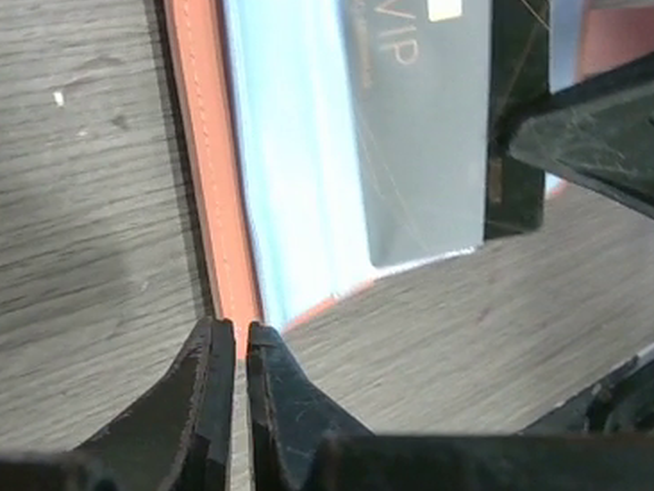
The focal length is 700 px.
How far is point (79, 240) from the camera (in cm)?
15.7
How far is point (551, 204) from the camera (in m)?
0.27
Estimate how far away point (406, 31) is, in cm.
17.9
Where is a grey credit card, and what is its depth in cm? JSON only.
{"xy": [417, 15], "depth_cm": 17.8}
